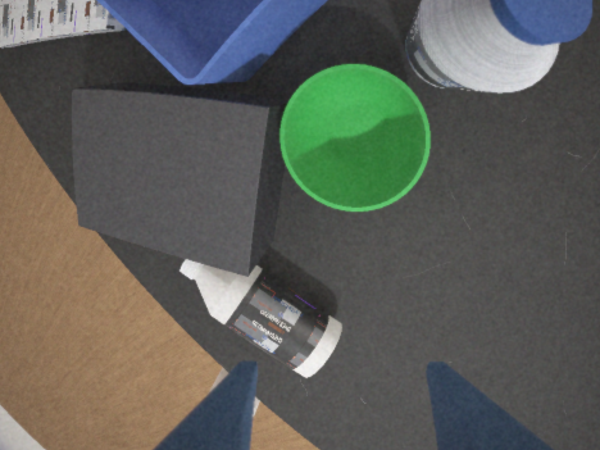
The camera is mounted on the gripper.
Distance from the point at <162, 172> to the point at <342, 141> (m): 0.141
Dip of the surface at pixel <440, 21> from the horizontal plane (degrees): 63
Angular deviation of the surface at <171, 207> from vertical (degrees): 90
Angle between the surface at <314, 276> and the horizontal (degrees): 0
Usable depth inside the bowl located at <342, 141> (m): 0.050
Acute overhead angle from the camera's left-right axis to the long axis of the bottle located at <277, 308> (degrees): 34
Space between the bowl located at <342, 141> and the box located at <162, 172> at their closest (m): 0.005
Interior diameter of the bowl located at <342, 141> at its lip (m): 0.094
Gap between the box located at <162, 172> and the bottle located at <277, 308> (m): 0.010
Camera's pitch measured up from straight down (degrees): 26
